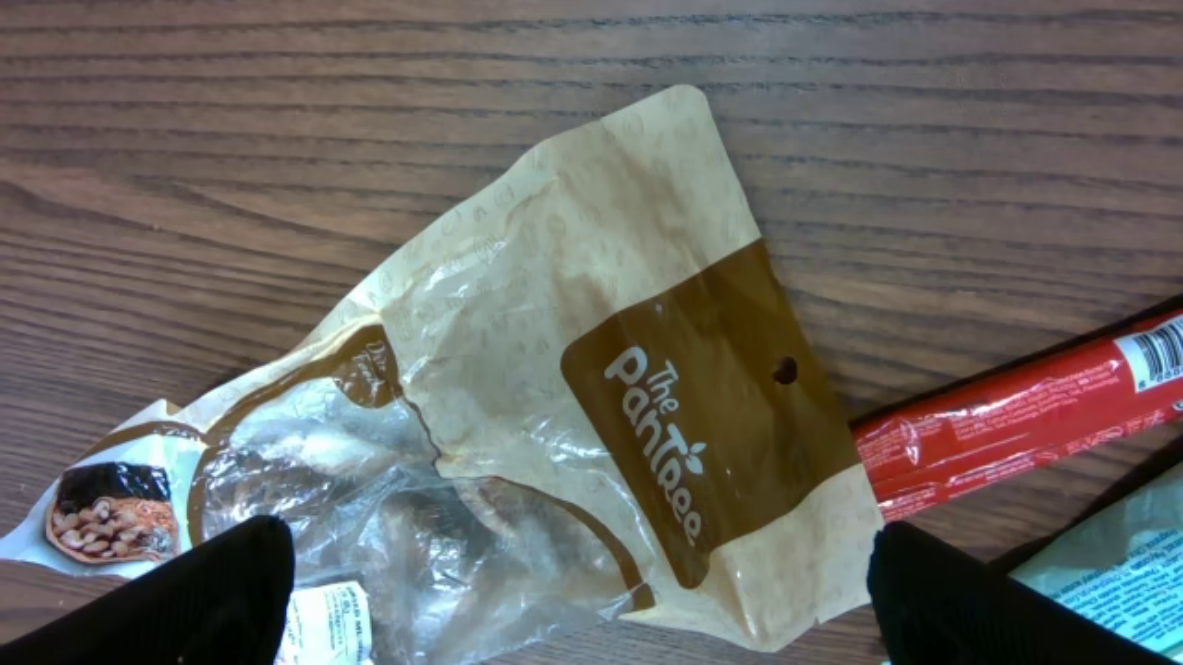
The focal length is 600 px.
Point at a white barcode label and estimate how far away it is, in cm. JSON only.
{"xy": [1152, 350], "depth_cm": 14.7}
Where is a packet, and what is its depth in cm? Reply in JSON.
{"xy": [540, 444], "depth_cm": 15.0}
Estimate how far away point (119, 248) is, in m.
0.189
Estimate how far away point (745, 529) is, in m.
0.158
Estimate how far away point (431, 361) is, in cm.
15.4
